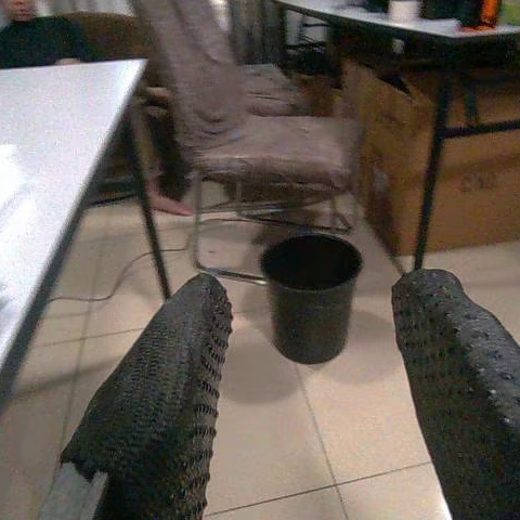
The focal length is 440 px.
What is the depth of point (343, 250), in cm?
110.1
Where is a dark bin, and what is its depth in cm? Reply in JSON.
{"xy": [317, 330], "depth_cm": 102.5}
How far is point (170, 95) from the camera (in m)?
1.14
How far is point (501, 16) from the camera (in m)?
0.98
